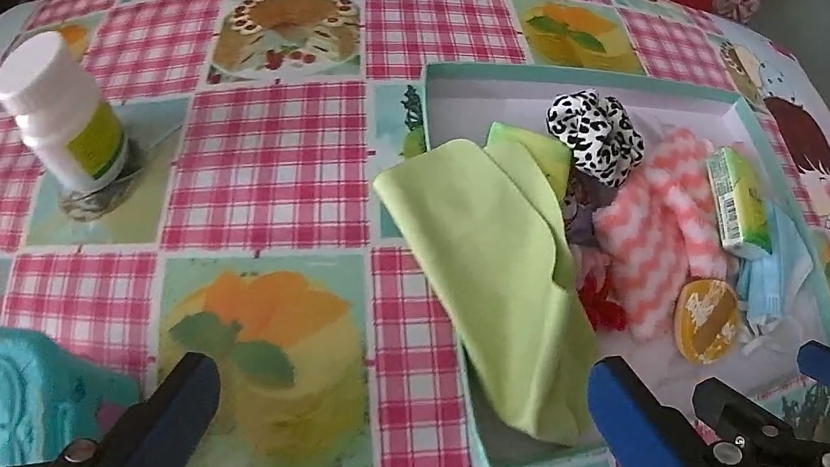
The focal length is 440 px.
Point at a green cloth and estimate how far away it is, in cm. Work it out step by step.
Location: (478, 218)
Endpoints: (453, 321), (570, 257)
Size in the image = √((570 − 453)² + (321 − 257)²) = 133 px
Real size ≈ 5.9 cm
Depth = focal length × real size / size in the image = 440 × 5.9 / 133 = 19.5 cm
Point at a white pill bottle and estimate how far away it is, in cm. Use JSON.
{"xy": [73, 130], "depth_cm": 19.7}
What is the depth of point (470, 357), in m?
0.188
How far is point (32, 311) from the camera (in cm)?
20.5
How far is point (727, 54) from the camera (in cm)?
36.7
